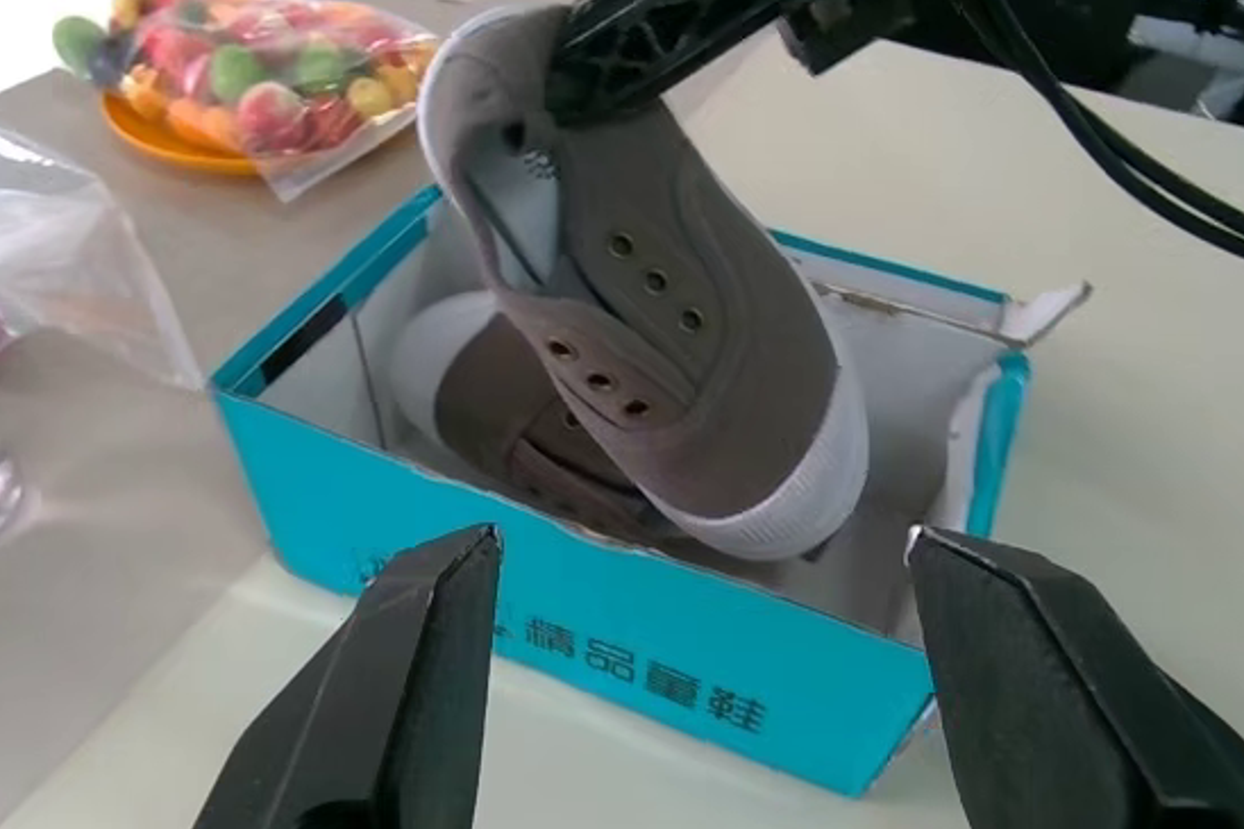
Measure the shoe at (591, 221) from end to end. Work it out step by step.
Physical size ≈ 14.5 cm
Opposite edges: (451, 39), (830, 533)
Size in the image = √((830 − 451)² + (533 − 39)²) = 623 px
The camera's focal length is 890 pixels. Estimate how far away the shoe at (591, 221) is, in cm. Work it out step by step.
Distance = focal length × physical size ÷ size in the image = 890 × 14.5 ÷ 623 = 20.7 cm
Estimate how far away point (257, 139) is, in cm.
39.8
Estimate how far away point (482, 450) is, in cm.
27.4
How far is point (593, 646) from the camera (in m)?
0.24
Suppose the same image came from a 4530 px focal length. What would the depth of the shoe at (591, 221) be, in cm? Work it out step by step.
Distance = focal length × physical size ÷ size in the image = 4530 × 14.5 ÷ 623 = 105.4 cm
